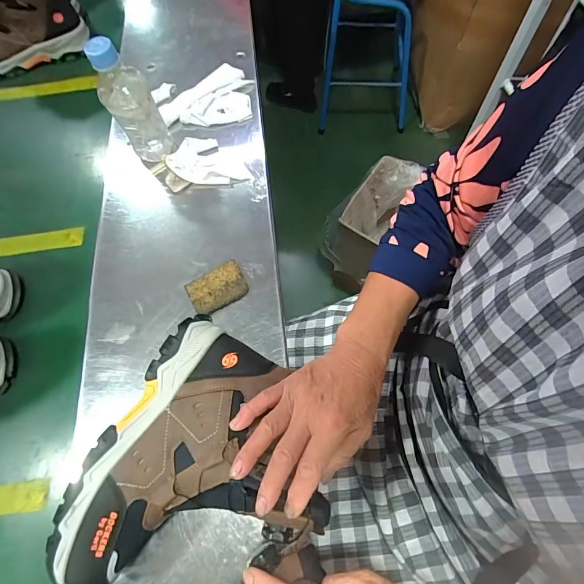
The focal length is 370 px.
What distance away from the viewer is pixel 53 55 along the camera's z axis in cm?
70.9

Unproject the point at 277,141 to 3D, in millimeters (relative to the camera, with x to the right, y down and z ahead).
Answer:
(-60, -621, 1528)

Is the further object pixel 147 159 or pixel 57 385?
pixel 147 159

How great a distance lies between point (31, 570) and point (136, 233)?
0.386m

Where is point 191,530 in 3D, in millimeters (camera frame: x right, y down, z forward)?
(-98, 231, 360)

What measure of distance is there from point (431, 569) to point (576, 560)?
18.3 centimetres

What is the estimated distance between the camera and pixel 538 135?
0.233m

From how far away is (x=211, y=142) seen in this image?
555mm

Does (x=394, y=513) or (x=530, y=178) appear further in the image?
(x=394, y=513)

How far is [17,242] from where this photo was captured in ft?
1.783

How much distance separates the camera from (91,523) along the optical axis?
289mm

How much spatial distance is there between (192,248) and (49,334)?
0.219 meters

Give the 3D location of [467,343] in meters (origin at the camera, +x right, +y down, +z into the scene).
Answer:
(0.133, 0.039, 0.281)

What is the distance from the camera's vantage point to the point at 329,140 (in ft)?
5.083

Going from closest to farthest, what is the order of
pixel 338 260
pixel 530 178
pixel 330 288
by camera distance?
pixel 530 178, pixel 338 260, pixel 330 288

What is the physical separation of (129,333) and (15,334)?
17.1 centimetres

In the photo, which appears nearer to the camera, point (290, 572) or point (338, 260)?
point (290, 572)

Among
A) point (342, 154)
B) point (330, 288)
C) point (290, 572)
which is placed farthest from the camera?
point (342, 154)

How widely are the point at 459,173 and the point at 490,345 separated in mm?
154

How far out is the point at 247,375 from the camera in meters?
0.351

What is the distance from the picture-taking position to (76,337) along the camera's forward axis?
0.478m

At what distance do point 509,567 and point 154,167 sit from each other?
0.631m

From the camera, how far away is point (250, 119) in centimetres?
57.6
